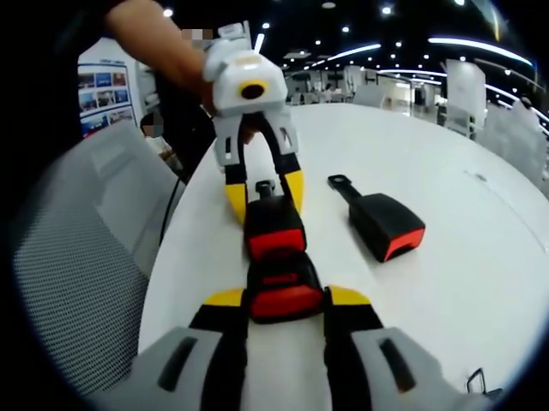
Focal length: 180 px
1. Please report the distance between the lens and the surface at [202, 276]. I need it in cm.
That's 14.9 cm.
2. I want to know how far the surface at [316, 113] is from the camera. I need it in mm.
I'd say 875 mm.
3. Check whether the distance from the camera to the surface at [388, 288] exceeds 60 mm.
Yes
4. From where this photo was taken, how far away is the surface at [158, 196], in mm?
248 mm or so.
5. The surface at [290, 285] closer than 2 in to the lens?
No
